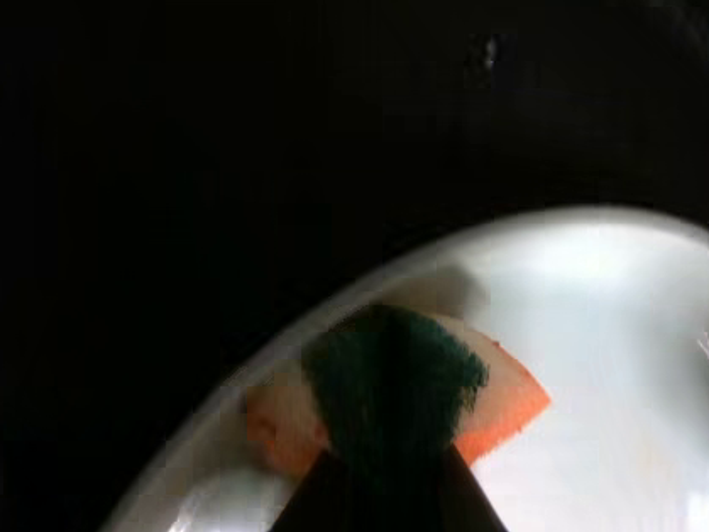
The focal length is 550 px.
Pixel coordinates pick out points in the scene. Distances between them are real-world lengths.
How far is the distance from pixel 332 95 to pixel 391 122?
12 millimetres

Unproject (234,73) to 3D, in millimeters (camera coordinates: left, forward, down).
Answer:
(20, 93, -32)

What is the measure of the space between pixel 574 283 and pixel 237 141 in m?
0.077

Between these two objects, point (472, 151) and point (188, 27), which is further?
point (472, 151)

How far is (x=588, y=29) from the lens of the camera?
11.5 cm

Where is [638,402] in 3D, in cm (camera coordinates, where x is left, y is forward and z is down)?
(-7.0, 13.1, 3.3)

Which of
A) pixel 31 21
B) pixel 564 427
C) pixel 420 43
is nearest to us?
pixel 31 21

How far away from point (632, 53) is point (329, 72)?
7.2 cm

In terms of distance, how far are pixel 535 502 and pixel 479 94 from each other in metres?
0.091

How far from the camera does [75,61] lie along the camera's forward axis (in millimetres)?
85

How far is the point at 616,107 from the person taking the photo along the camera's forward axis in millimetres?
120

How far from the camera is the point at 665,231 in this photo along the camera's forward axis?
0.122 m

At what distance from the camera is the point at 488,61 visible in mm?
108

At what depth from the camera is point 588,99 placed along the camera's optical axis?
0.385ft

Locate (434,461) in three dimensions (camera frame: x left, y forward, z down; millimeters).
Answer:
(-12, 81, 29)

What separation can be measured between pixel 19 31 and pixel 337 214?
0.056 metres

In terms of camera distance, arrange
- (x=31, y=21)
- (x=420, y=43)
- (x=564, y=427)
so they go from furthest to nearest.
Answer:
1. (x=564, y=427)
2. (x=420, y=43)
3. (x=31, y=21)

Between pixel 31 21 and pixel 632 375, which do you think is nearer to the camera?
pixel 31 21

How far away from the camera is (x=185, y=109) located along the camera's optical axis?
0.298 feet

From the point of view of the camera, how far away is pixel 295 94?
0.097 m

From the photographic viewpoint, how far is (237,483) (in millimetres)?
101

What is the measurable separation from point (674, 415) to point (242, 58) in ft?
0.432

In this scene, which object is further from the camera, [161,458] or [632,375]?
[632,375]
